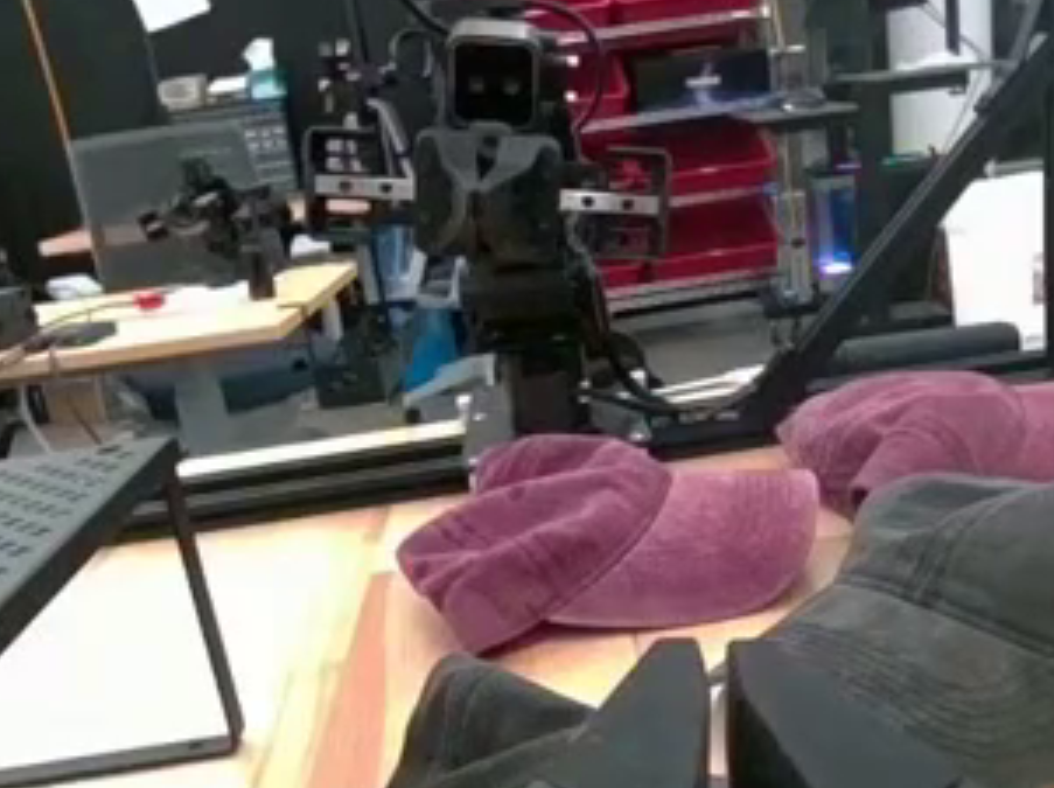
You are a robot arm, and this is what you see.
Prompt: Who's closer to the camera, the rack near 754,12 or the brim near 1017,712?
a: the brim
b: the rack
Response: a

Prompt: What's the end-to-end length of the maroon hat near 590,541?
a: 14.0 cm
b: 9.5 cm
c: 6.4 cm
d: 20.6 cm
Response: d

